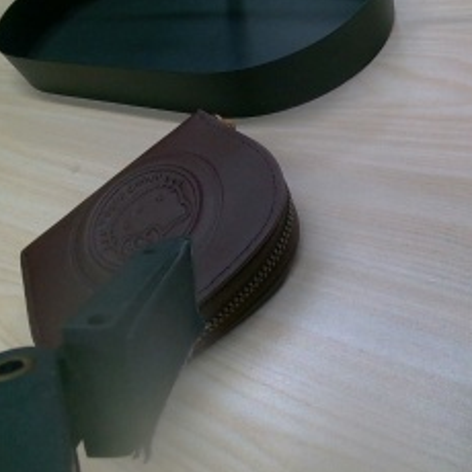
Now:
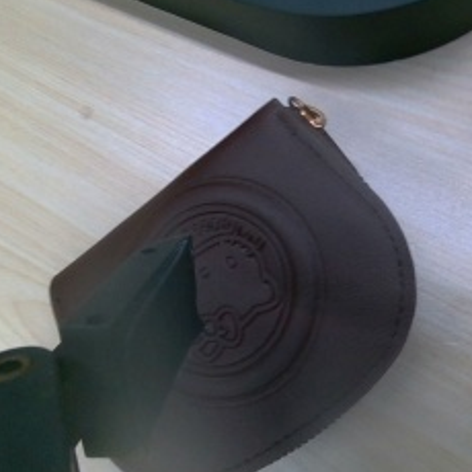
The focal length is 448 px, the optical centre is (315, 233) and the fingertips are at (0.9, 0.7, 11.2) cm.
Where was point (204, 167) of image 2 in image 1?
[147, 155]
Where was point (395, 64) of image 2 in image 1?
[290, 110]
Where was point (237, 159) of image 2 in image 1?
[171, 143]
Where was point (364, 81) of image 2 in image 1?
[270, 121]
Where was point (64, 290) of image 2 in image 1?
[32, 257]
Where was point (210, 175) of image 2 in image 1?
[151, 156]
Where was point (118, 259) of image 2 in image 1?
[77, 222]
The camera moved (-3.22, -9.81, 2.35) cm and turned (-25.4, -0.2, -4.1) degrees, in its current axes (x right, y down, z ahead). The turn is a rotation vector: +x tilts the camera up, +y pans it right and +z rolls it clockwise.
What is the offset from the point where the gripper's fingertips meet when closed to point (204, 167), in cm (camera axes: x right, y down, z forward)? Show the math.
In image 1: (147, 155)
Lens distortion: small
With the camera's turn undone = (147, 155) rotated by (25.4, 0.2, 4.1) degrees = (128, -99)
Parallax in y = -99 - 167 = -266 px
Pixels from centre = -99 - 233 = -332 px
Depth = (focal length * move down - pixels from centre * move ahead) / parallax = (448 * (-9.81) - (-332) * 2.35) / (-266) = (-4394.88 - (-780.2)) / (-266) = -3614.68 / (-266) = 13.6 cm
Right of the camera = (x - centre x) * depth / focal length = (204 - 315) * 13.6 / 448 = -3.4 cm
Down from the camera = (y - centre y) * depth / focal length = (167 - 233) * 13.6 / 448 = -2.0 cm
From the fingertips = (right, down, depth) - fingertips = (-3.4, -2.0, 13.6) - (0.9, 0.7, 11.2) = (-4.3, -2.7, 2.4) cm
Between the fingers? no
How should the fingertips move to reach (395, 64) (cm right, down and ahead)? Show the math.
In image 1: (290, 110)
Lens distortion: small
With the camera's turn undone = (290, 110) rotated by (25.4, 0.2, 4.1) degrees = (305, -155)
Parallax in y = -155 - 64 = -219 px
Pixels from centre = -155 - 233 = -388 px
Depth = (focal length * move down - pixels from centre * move ahead) / parallax = (448 * (-9.81) - (-388) * 2.35) / (-219) = (-4394.88 - (-911.8)) / (-219) = -3483.08 / (-219) = 15.9 cm
Right of the camera = (x - centre x) * depth / focal length = (395 - 315) * 15.9 / 448 = 2.8 cm
Down from the camera = (y - centre y) * depth / focal length = (64 - 233) * 15.9 / 448 = -6.0 cm
From the fingertips = (right, down, depth) - fingertips = (2.8, -6.0, 15.9) - (0.9, 0.7, 11.2) = (1.9, -6.7, 4.7) cm
Between the fingers? no
